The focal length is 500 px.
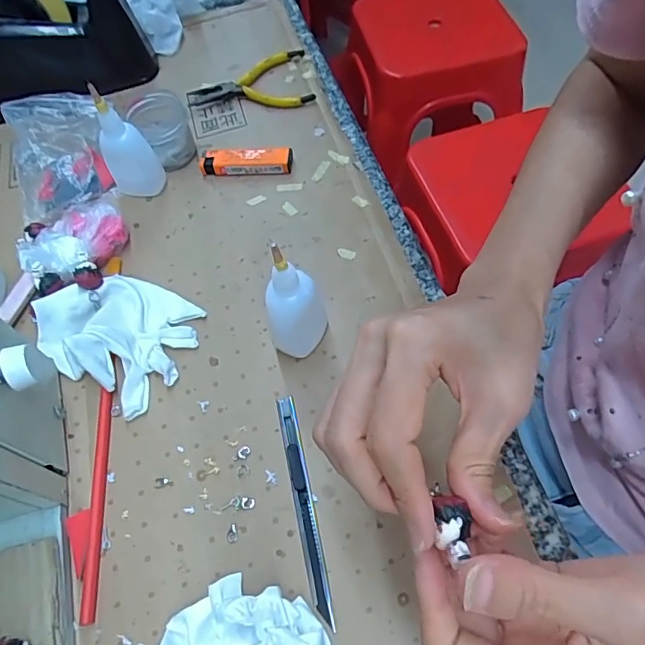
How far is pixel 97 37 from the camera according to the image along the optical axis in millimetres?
521

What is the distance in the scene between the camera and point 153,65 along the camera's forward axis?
56.9cm

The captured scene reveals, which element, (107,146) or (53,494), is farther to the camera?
(107,146)

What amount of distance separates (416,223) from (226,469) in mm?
633

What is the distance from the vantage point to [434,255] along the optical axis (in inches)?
34.03

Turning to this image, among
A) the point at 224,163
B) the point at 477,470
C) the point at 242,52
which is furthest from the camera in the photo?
the point at 242,52

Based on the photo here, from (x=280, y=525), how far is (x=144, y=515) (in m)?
0.09

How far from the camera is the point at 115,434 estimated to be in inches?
13.35

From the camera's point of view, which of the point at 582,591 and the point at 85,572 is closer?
the point at 582,591

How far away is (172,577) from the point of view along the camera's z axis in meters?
0.29

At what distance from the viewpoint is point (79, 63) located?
21.18 inches

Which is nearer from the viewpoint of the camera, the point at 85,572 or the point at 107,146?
the point at 85,572

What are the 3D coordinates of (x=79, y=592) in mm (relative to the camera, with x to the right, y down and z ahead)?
(-143, 159, 289)

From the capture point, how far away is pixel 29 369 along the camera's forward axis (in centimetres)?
28.0

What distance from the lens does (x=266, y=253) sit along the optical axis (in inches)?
16.04

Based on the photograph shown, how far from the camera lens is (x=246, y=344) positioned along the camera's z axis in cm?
36.5

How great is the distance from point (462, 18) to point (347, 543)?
1146mm

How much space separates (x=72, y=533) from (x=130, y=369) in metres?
0.11

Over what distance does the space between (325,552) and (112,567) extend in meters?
0.13

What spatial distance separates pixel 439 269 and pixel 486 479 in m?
0.69

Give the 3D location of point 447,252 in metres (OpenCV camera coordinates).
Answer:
(0.208, -0.117, 0.857)

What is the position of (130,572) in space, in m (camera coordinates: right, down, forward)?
(-0.115, 0.150, 0.294)

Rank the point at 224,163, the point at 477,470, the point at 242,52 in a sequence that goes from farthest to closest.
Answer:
the point at 242,52
the point at 224,163
the point at 477,470
